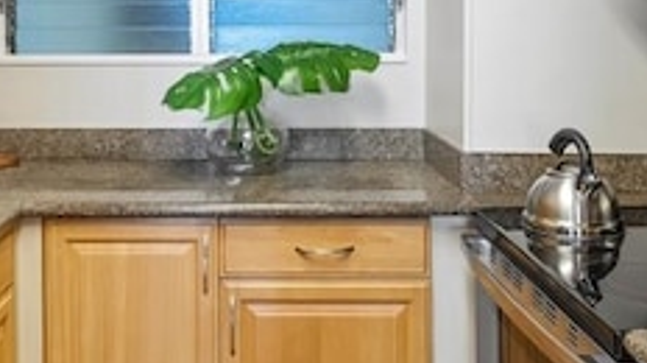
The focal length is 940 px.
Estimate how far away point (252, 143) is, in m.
2.852
